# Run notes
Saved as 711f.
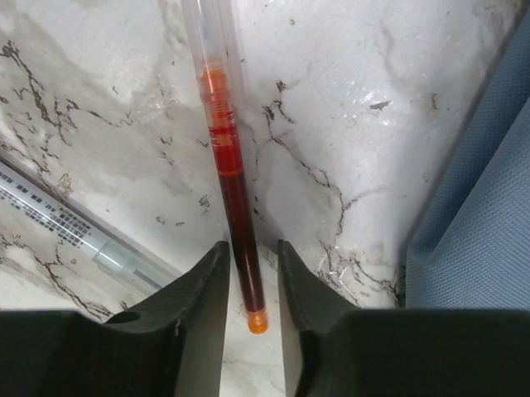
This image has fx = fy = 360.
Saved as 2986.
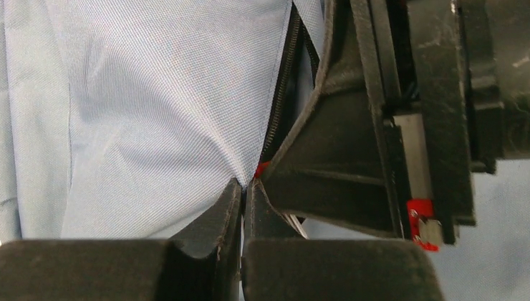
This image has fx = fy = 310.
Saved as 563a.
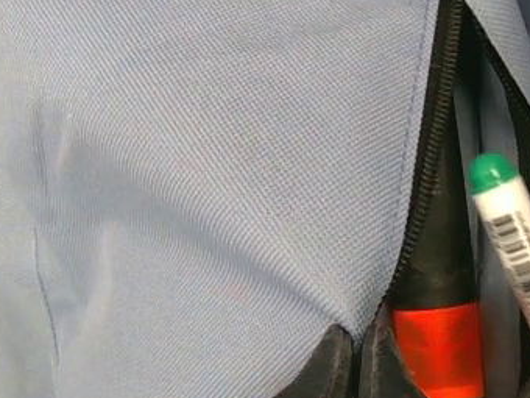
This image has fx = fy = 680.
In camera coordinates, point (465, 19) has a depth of seventeen centimetres.
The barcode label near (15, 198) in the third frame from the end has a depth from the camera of thirteen centimetres.
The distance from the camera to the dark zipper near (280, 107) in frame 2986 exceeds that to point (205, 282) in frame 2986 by eleven centimetres.
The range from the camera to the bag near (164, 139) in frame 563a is seventeen centimetres.
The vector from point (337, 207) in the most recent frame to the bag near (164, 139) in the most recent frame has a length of five centimetres.
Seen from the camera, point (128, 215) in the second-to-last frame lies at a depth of eighteen centimetres.
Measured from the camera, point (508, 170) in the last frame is fourteen centimetres away.
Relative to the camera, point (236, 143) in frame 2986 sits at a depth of fifteen centimetres.
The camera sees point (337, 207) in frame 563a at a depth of sixteen centimetres.
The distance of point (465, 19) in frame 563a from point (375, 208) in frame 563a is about six centimetres.
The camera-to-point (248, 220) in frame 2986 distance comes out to nine centimetres.
